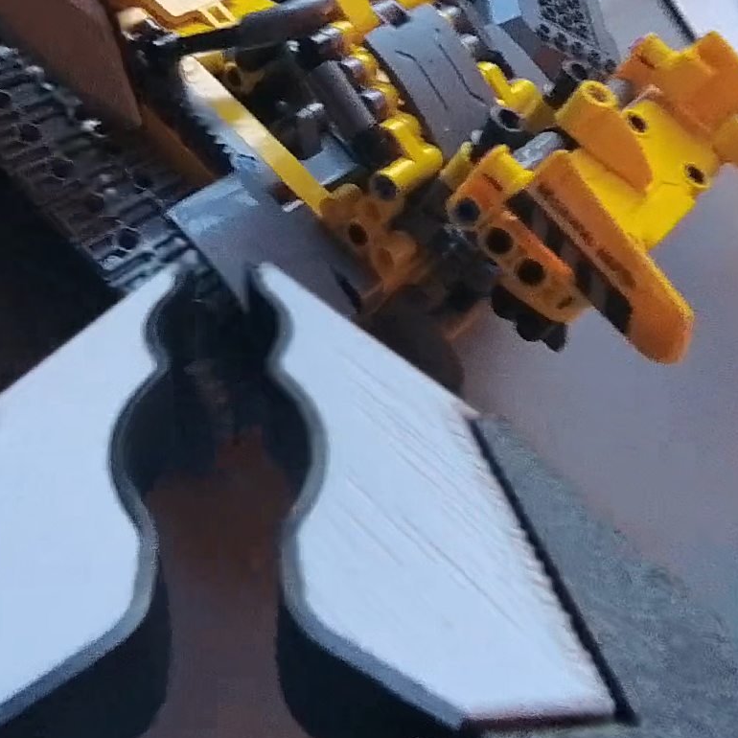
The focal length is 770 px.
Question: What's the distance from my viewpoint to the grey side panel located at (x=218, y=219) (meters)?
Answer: Approximately 0.154 m.

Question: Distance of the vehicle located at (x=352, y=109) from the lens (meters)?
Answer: Approximately 0.164 m.

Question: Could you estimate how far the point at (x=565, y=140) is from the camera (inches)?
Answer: Approximately 6.6 in.

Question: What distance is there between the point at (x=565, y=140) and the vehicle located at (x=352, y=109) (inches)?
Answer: Approximately 1.7 in.

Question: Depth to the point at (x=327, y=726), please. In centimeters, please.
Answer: Approximately 7.5 cm.

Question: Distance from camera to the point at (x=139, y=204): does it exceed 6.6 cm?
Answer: Yep.

